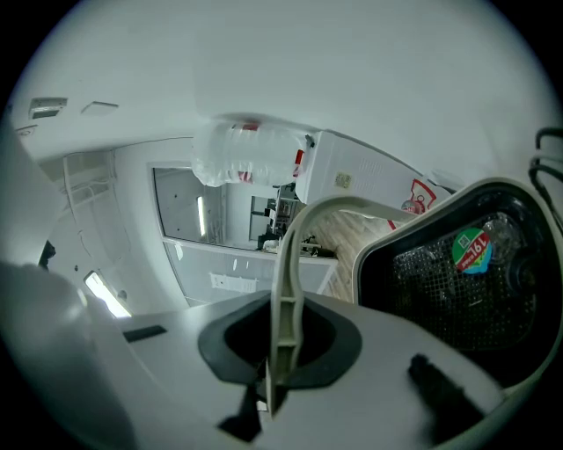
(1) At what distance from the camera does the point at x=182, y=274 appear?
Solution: around 167 centimeters
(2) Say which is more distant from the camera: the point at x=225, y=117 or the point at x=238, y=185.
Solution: the point at x=238, y=185
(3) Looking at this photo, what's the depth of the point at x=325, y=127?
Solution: around 38 centimeters
